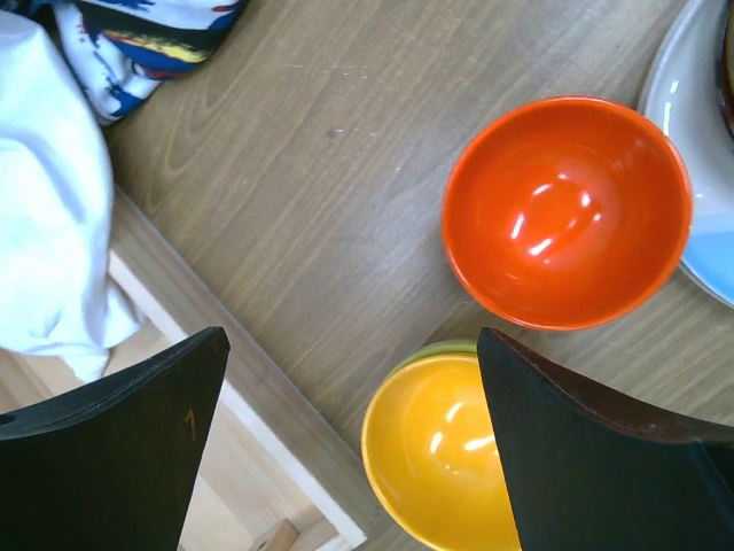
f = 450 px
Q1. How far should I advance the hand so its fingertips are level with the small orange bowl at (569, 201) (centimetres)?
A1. 10.2 cm in the pointing direction.

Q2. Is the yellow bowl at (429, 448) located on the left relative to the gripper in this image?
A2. no

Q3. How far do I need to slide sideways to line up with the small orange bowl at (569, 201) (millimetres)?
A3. Should be 112 mm right.

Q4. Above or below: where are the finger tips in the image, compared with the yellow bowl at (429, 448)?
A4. The finger tips appear above the yellow bowl at (429, 448) in the image.

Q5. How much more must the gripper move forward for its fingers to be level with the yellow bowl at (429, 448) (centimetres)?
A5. 1.2 cm from the fingertips.

